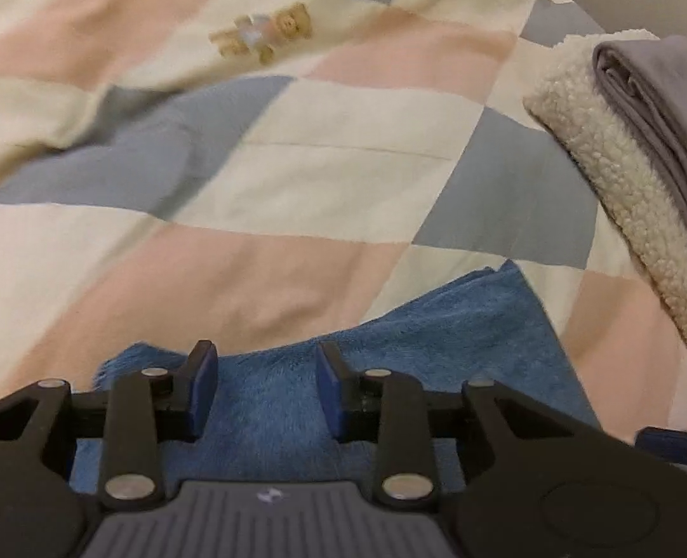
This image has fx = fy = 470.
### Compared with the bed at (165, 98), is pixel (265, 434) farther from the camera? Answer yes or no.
no

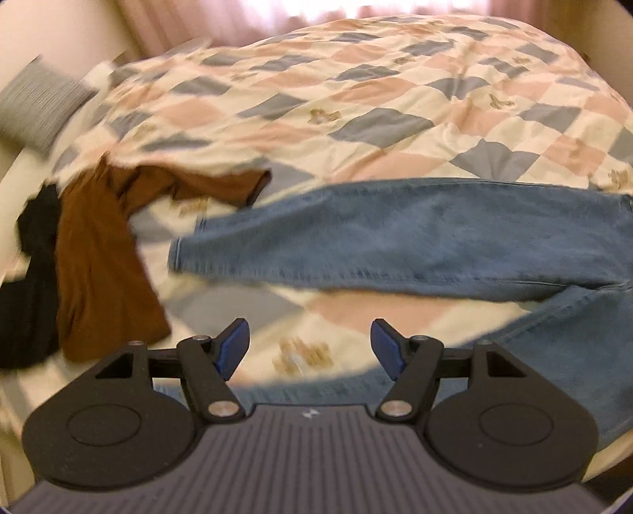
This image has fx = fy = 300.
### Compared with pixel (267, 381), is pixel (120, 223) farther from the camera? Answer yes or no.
yes

